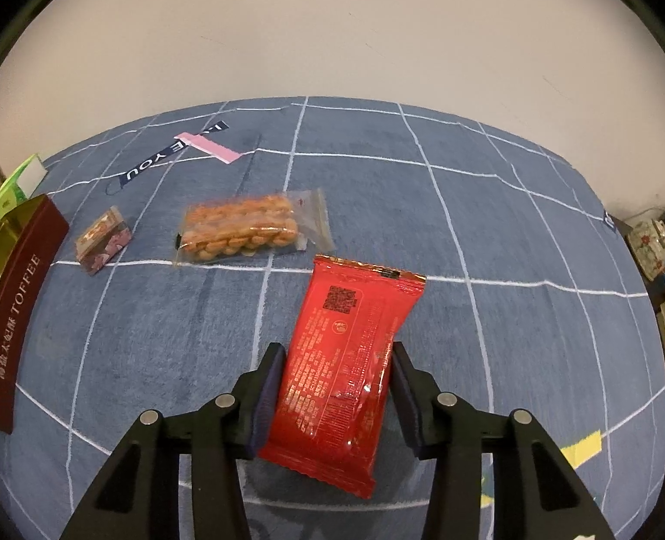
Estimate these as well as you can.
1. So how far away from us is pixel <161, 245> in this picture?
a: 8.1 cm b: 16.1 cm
b
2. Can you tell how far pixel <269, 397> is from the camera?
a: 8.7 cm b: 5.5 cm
a
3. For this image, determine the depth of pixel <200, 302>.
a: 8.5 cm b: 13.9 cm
b
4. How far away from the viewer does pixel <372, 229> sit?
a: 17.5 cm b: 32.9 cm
a
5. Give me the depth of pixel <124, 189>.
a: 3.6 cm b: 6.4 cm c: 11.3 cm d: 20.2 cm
d
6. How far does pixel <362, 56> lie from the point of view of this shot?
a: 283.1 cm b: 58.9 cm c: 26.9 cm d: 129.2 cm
c
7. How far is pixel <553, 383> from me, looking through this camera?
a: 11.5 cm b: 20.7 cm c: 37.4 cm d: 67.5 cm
a
